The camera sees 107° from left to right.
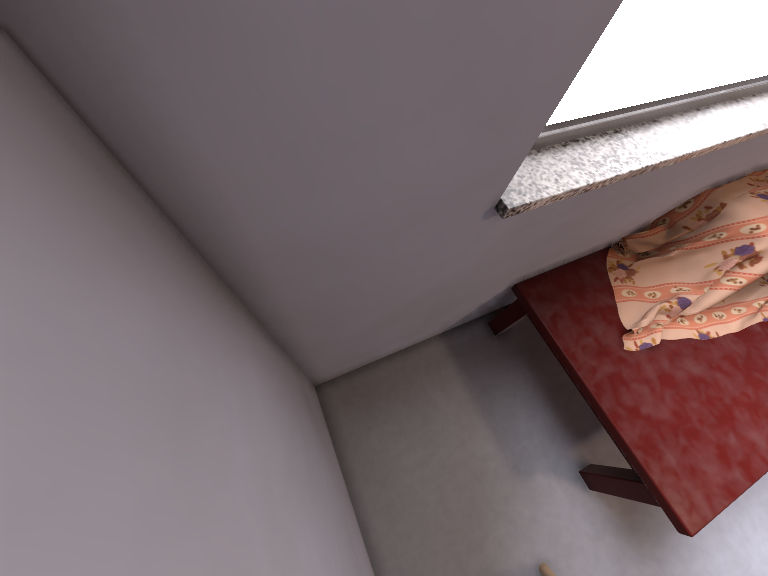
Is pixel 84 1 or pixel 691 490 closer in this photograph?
pixel 84 1

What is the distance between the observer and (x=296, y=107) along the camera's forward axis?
17.6 cm

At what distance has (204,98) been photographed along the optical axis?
15.3cm

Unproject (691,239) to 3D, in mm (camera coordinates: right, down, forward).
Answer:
(924, -146, 853)

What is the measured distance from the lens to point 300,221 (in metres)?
0.262

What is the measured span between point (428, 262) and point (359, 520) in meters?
0.784

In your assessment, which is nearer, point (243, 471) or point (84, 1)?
point (84, 1)

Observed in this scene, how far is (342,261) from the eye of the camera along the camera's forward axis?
1.150 feet

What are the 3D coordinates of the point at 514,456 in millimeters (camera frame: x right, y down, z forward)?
(417, 538, 906)

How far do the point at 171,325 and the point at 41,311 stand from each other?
7.5 centimetres

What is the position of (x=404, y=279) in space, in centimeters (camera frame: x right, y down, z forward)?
(3.5, -1.4, 48.1)

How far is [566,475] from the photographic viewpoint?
89.6cm

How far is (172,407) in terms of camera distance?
13.1 centimetres

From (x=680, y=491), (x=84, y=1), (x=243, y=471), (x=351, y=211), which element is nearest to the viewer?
(x=84, y=1)

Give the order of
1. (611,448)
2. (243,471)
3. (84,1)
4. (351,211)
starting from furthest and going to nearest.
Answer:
(611,448) → (351,211) → (243,471) → (84,1)

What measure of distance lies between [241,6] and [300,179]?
0.103 m

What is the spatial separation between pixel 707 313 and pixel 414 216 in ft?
3.591

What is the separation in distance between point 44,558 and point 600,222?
88.2 cm

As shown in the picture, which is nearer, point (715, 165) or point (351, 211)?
point (351, 211)

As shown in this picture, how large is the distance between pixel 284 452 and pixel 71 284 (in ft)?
0.855

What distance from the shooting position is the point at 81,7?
4.38 inches

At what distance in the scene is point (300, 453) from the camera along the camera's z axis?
1.211 feet

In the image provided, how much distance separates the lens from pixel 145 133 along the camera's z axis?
15.5cm
